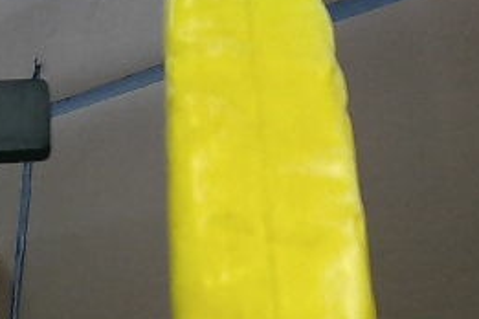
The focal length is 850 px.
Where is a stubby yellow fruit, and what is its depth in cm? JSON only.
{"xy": [270, 274], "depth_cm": 11.7}
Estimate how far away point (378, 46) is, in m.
0.369
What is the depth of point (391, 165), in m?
0.352
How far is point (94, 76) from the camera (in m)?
0.512
